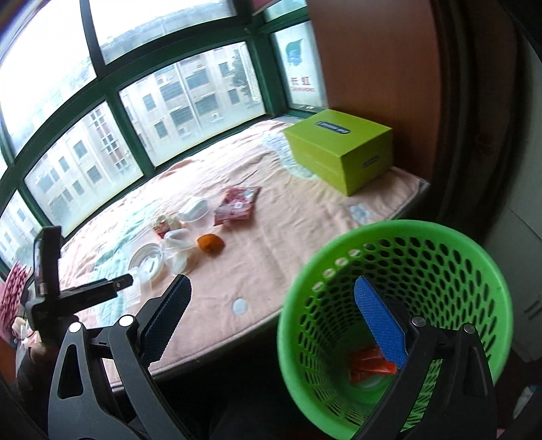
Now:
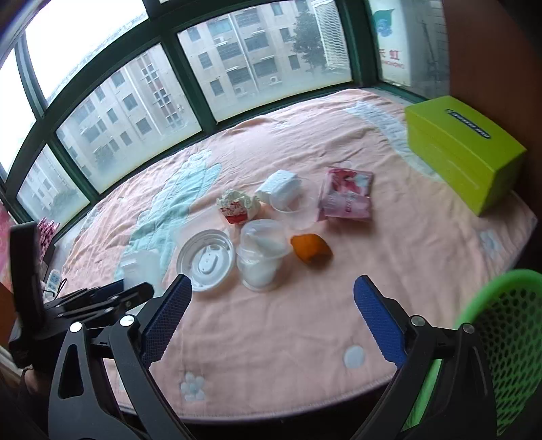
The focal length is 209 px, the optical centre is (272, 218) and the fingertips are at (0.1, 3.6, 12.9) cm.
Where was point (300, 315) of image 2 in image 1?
[203, 285]
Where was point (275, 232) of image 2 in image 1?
[185, 235]
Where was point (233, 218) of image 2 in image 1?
[163, 234]
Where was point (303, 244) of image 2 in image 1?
[202, 240]
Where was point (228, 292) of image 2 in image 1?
[162, 281]
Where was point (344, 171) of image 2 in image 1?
[237, 189]
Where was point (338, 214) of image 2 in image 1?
[225, 217]
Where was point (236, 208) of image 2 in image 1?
[163, 226]
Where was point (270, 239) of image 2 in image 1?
[181, 239]
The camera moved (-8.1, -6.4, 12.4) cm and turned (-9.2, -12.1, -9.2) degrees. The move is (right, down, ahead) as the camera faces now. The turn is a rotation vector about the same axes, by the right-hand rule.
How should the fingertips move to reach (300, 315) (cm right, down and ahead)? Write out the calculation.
Match in image 1: (203, 285)
Lens distortion: small
With the camera's turn undone = (203, 285) rotated by (9.2, 12.1, 9.2) degrees = (244, 240)
Disparity in y = 240 - 315 = -75 px
Pixels from centre = 240 - 218 = 22 px
Depth = (focal length * move down - pixels from centre * move ahead) / disparity = (209 * (-6.4) - 22 * 12.4) / (-75) = (-1337.6 - 272.8) / (-75) = -1610.4 / (-75) = 21.5 cm
Right of the camera ≈ 3.1 cm
Down from the camera ≈ 10.8 cm
Offset = (right, down, depth) - fingertips = (3.1, 10.8, 21.5) - (0.1, 3.6, 12.9) = (3.0, 7.2, 8.6) cm
Between the fingers? no
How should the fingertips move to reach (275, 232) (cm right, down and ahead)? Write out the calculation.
Match in image 1: (185, 235)
Lens distortion: too large to triangulate
Estimated depth ≈ 24.3 cm
Right of the camera = (x - centre x) * depth / focal length = (275 - 272) * 24.3 / 209 = 0.3 cm
Down from the camera = (y - centre y) * depth / focal length = (232 - 218) * 24.3 / 209 = 1.6 cm
Offset = (right, down, depth) - fingertips = (0.3, 1.6, 24.3) - (0.1, 3.6, 12.9) = (0.2, -2.0, 11.4) cm
Between the fingers? no
